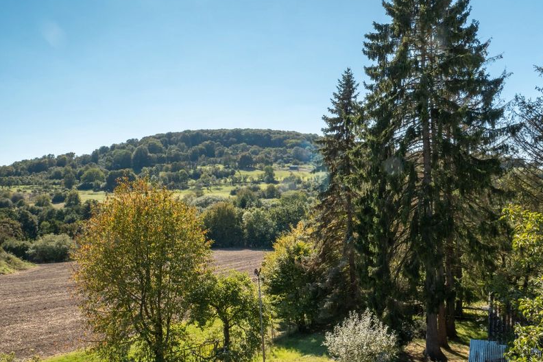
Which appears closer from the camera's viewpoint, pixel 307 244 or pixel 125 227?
pixel 125 227

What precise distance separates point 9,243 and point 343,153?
69.1m

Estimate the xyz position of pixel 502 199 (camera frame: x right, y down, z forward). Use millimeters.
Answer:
(9598, 767, 14951)

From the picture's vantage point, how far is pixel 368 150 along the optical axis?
16.5 meters

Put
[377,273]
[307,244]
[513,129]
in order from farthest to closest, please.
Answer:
[307,244], [377,273], [513,129]

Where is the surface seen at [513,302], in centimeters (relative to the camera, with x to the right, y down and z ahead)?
(704, 354, 1037)

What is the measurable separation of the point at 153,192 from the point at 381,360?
1233cm

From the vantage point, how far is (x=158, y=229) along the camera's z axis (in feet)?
53.1

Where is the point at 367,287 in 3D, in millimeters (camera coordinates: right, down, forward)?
(4813, 5376, 18019)

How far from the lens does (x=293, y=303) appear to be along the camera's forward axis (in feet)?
78.8

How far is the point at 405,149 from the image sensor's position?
1534cm

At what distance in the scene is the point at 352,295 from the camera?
22079 mm

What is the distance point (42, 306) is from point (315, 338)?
26.2 metres

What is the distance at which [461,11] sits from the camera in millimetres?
15018

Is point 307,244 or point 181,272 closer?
point 181,272

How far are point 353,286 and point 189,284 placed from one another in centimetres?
1060

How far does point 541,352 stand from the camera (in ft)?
26.5

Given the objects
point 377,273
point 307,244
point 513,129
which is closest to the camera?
point 513,129

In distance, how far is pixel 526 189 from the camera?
15.1 metres

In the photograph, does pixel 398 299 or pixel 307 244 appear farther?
pixel 307 244

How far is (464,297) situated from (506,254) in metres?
4.42

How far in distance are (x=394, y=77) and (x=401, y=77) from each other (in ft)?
1.26

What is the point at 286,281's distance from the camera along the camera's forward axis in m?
24.9
